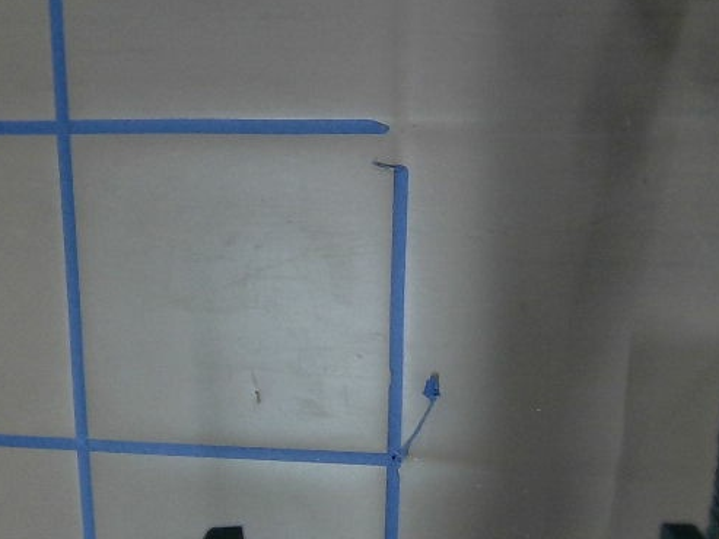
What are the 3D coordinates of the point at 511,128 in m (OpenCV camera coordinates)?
(0.100, -0.093, 0.446)

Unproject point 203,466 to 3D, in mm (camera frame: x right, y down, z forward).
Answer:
(-118, 150, 515)

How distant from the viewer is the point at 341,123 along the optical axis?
0.464 m

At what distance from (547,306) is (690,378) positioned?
0.358 feet

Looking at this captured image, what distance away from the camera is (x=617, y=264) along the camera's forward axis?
44.5 centimetres

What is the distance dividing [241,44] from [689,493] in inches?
17.28

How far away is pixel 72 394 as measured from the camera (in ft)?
1.718

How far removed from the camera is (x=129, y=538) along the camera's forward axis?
53.3 cm

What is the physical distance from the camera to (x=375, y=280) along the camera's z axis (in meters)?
0.474

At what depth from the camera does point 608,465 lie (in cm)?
46.4

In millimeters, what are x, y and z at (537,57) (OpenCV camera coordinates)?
(115, -137, 437)

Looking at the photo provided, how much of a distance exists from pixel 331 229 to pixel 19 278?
238mm

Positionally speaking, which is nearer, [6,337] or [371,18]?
[371,18]

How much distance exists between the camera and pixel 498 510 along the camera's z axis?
481 mm

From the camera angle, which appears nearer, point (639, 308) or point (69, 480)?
point (639, 308)

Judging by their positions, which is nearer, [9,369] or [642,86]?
[642,86]

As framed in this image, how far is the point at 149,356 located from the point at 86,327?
2.03 inches

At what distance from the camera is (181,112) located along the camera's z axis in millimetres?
481

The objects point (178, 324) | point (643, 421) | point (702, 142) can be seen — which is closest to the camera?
point (702, 142)

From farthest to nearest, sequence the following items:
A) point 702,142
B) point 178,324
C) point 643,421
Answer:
point 178,324 → point 643,421 → point 702,142

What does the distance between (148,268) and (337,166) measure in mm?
158

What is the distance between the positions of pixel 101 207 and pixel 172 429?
17.1 cm

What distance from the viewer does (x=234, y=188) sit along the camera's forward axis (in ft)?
1.582
